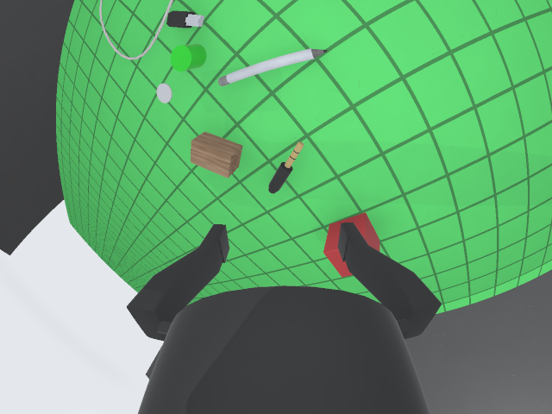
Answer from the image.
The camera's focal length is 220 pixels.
**Based on this photo, what's the distance between the surface at [413, 127] and the cube near [333, 239]? Use a full sentence.**
Measured point to point, the surface at [413, 127] and the cube near [333, 239] are 5.4 in apart.

**Farther one, the pen near [271, 65] or the plug near [284, 170]? Use a full sentence.**
Comparing how far the pen near [271, 65] and the plug near [284, 170] are from the camera, the farther is the plug.

**Tell which is farther away: the cube near [333, 239] or the cylinder near [188, 57]. Use a full sentence.**
Of the cube near [333, 239] and the cylinder near [188, 57], the one with the larger depth is the cube.

**From where this photo was taken, how far away is the coin near [164, 93]? Use a full sentence.**
Looking through the camera, the coin near [164, 93] is about 8.1 in away.

**Compute the depth of the surface at [48, 159] in camera coordinates. Use a full sentence.**
Looking through the camera, the surface at [48, 159] is about 20.7 in away.

